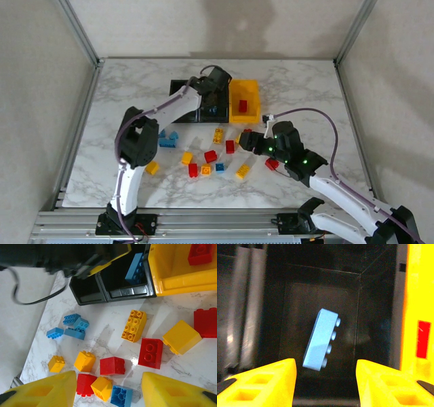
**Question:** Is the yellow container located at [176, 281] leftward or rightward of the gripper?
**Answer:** right

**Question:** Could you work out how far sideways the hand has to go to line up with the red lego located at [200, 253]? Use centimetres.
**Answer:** right: 14.9 centimeters

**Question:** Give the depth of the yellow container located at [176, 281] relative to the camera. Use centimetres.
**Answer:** 20.8 centimeters

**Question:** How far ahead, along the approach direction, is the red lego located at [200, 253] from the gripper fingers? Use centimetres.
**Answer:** 18.1 centimeters

